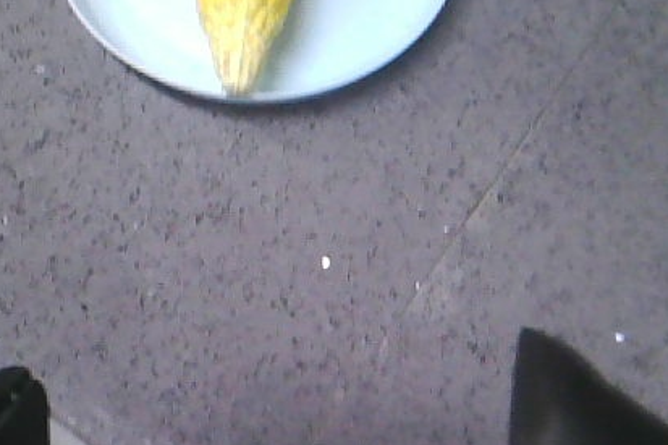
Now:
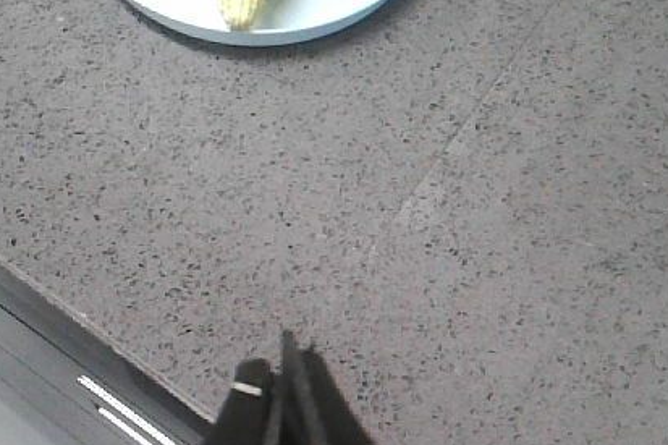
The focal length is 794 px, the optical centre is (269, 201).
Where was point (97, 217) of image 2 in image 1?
[85, 307]
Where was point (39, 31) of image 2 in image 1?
[18, 84]
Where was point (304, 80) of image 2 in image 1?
[311, 141]
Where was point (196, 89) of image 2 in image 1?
[191, 153]
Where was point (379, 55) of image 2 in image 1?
[393, 111]
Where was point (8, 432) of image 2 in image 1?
hidden
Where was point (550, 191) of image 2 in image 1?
[579, 275]
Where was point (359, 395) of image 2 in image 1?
out of view
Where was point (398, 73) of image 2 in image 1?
[414, 132]
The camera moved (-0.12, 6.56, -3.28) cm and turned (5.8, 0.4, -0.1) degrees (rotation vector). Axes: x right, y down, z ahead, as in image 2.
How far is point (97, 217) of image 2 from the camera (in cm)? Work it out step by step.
In image 1: (85, 307)
Lens distortion: small
Without the rotation = (85, 307) rotated by (-5.8, -0.4, 0.1) degrees = (75, 390)
Parallax in y = 390 - 217 = 173 px
Pixels from centre = 390 - 201 = 189 px
Depth = (focal length * move down - pixels from centre * move ahead) / parallax = (794 * 6.56 - 189 * (-3.28)) / 173 = (5208.64 - (-619.92)) / 173 = 5828.56 / 173 = 33.7 cm
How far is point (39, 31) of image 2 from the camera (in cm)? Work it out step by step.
In image 1: (18, 84)
Lens distortion: small
Without the rotation = (18, 84) rotated by (-5.8, -0.4, 0.1) degrees = (14, 165)
Parallax in y = 165 - 31 = 134 px
Pixels from centre = 165 - 201 = -36 px
Depth = (focal length * move down - pixels from centre * move ahead) / parallax = (794 * 6.56 - (-36) * (-3.28)) / 134 = (5208.64 - 118.08) / 134 = 5090.56 / 134 = 38.0 cm
